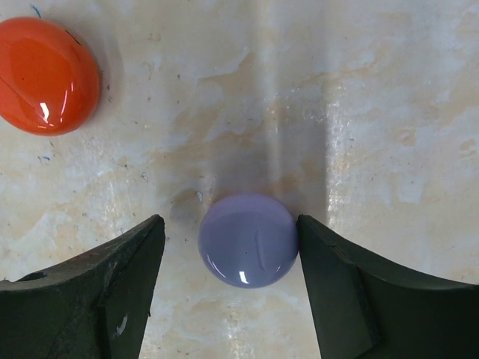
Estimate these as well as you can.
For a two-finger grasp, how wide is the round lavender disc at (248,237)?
Approximately 4.6 centimeters.

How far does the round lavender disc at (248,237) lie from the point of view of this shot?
Approximately 13.1 centimeters.

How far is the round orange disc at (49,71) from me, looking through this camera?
Approximately 11.9 centimeters.

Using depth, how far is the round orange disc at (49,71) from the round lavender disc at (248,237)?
Approximately 10.9 centimeters.

